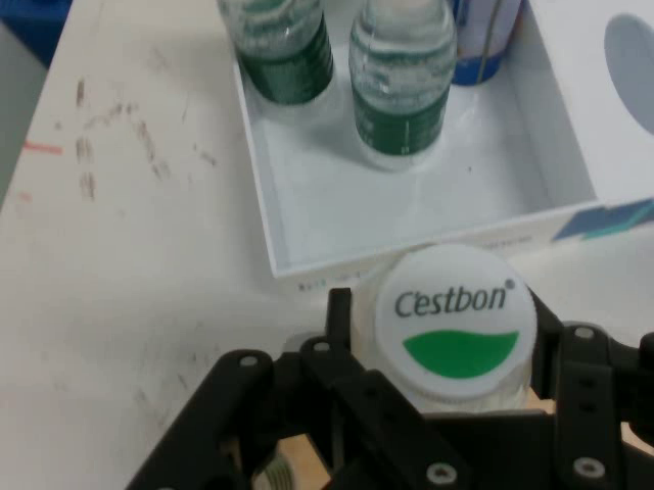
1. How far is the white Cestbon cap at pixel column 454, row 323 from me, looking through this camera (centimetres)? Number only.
15.4
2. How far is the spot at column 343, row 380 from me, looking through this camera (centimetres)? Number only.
12.1
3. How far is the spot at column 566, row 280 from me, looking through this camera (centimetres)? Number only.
42.6
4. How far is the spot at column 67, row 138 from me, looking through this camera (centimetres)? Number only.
48.8
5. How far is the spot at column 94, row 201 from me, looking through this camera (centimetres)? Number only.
47.0
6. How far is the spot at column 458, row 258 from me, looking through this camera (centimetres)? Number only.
16.1
